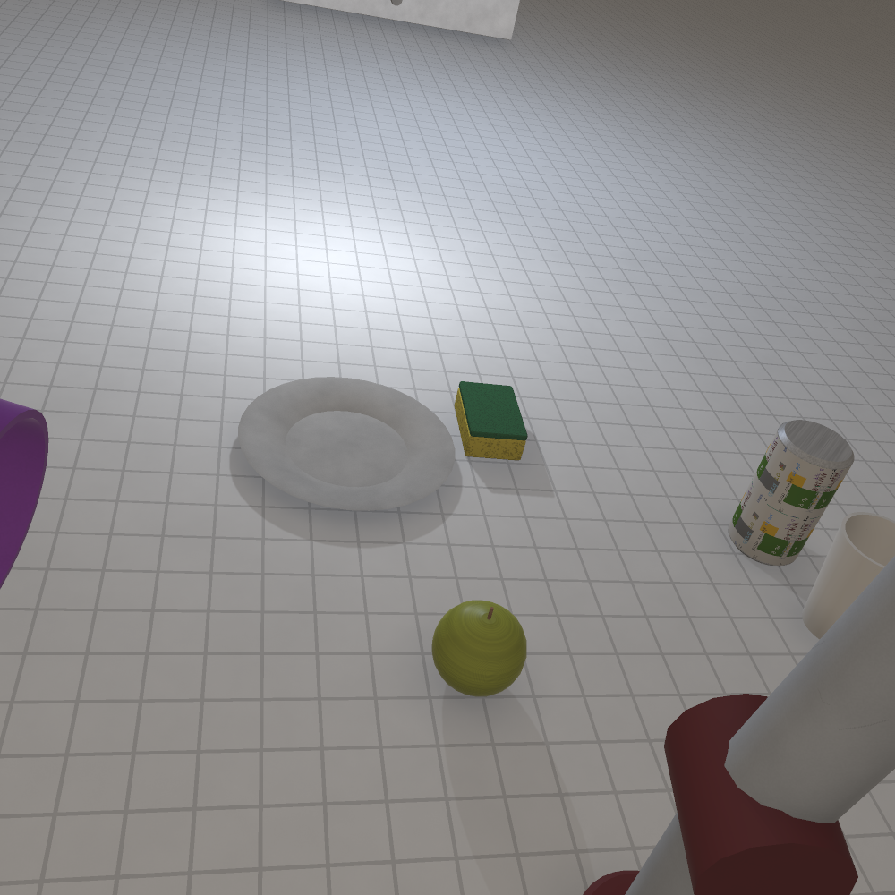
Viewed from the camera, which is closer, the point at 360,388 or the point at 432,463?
the point at 432,463

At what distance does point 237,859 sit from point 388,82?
160.4 centimetres

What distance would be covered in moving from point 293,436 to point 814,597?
1.549 feet

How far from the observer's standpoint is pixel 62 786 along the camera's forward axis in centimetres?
52.1

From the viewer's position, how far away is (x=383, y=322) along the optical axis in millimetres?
1022

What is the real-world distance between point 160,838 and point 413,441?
42.4 centimetres

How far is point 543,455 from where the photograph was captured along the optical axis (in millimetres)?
876

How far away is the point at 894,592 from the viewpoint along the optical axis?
0.313m

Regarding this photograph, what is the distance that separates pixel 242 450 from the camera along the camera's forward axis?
30.31 inches

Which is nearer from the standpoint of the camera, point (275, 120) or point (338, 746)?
point (338, 746)

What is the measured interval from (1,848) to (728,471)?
71.2 cm

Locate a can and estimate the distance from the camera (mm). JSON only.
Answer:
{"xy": [789, 491], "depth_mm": 757}

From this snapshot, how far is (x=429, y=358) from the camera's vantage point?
97.9 cm

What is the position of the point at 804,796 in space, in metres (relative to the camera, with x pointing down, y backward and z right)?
(0.137, -0.351, 0.140)

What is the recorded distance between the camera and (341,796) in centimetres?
54.9

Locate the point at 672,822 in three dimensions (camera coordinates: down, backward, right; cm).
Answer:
(17.7, -42.2, 10.7)

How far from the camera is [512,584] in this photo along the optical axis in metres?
0.724

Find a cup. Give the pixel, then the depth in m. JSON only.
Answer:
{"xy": [848, 568], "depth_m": 0.696}

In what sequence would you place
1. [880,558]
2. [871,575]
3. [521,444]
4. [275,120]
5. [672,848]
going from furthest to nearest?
[275,120]
[521,444]
[880,558]
[871,575]
[672,848]
